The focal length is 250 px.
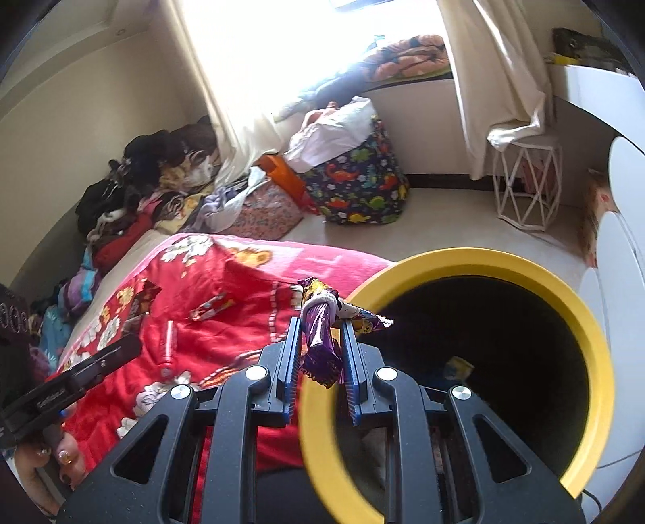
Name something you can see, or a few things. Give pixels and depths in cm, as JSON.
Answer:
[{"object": "purple wrapper", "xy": [323, 343], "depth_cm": 9.3}]

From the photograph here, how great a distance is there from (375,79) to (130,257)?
1.65 m

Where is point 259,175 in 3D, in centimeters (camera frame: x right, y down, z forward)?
(-38.7, -55.6, 144.7)

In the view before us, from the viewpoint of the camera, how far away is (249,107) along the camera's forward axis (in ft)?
4.73

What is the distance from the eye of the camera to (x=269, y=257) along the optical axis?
41.1 centimetres

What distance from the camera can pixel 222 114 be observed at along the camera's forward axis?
4.538ft

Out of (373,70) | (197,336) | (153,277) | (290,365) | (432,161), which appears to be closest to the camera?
(290,365)

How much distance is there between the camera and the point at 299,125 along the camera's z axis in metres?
1.50

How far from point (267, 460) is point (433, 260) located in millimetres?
251

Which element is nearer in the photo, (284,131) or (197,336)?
(197,336)

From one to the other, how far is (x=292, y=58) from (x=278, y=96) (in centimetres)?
33.5

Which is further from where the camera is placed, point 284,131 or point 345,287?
point 284,131

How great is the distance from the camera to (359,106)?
0.98 meters

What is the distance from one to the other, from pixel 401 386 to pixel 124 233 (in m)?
1.80

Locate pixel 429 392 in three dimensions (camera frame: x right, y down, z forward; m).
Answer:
(0.038, 0.044, 0.072)

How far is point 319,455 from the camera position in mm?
116

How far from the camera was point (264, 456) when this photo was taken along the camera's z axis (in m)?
0.18

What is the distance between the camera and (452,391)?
65 millimetres
